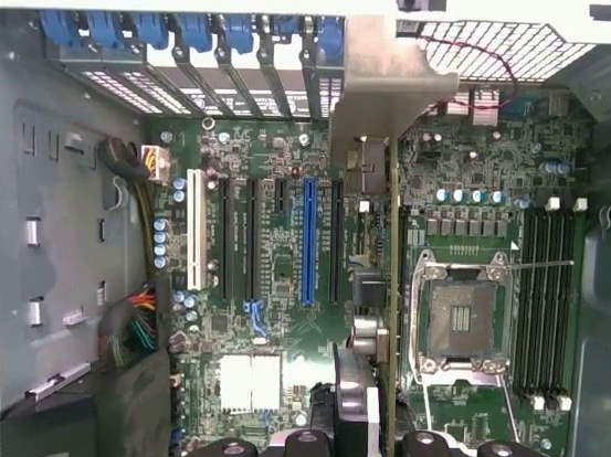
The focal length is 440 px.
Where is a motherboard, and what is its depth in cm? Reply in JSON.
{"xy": [265, 242], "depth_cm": 32.3}
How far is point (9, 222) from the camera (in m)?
0.187
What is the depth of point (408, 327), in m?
0.330
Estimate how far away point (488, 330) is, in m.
0.330
